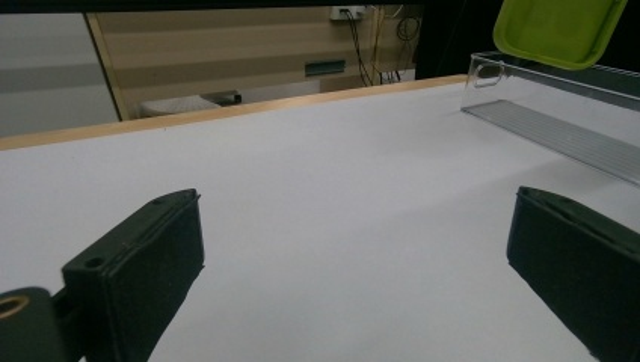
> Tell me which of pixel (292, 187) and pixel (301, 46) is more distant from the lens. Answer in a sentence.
Pixel (301, 46) lies farther out.
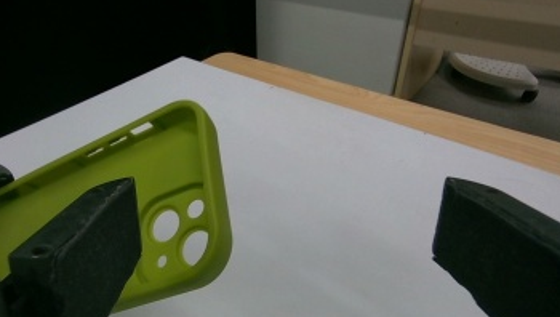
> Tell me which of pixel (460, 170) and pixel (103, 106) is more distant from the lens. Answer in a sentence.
Pixel (103, 106) lies farther out.
